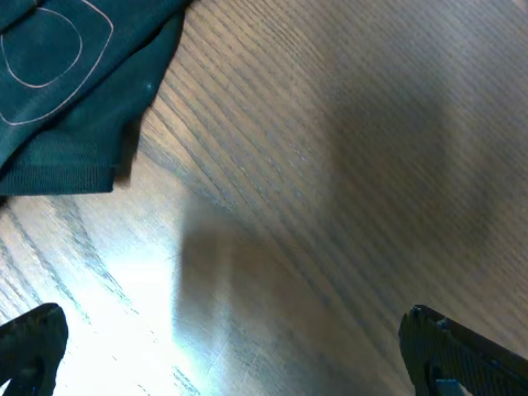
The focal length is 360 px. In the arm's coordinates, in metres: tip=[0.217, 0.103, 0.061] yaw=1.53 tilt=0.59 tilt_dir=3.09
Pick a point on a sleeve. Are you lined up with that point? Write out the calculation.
Sleeve: pixel (65, 163)
Spot straight below the gripper: (231, 290)
Error right in the image ≈ -0.074 m
Error up in the image ≈ 0.056 m
Image right, in the arm's axes = (cos(yaw), sin(yaw)) = (cos(1.53), sin(1.53)) = (0.041, 0.999)
Image up, in the arm's axes = (-sin(yaw), cos(yaw)) = (-0.999, 0.041)
Move = error right × image right + error up × image up = -0.074 × (0.041, 0.999) + 0.056 × (-0.999, 0.041) = (-0.059, -0.072) m
New position = tip + move = (0.217, 0.103) + (-0.059, -0.072) = (0.158, 0.031) m
Length of the move = √((-0.059)² + (-0.072)²) = 0.093 m
Lined up (within 0.02 m)? 0.093 ≥ 0.02, so no
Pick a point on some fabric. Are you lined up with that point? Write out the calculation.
Fabric: pixel (21, 77)
Spot straight below the gripper: (231, 290)
Error right in the image ≈ -0.094 m
Error up in the image ≈ 0.092 m
Image right, in the arm's axes = (cos(yaw), sin(yaw)) = (cos(1.53), sin(1.53)) = (0.041, 0.999)
Image up, in the arm's axes = (-sin(yaw), cos(yaw)) = (-0.999, 0.041)
Move = error right × image right + error up × image up = -0.094 × (0.041, 0.999) + 0.092 × (-0.999, 0.041) = (-0.096, -0.090) m
New position = tip + move = (0.217, 0.103) + (-0.096, -0.090) = (0.121, 0.013) m
Length of the move = √((-0.096)² + (-0.090)²) = 0.132 m
Lined up (within 0.02 m)? 0.132 ≥ 0.02, so no
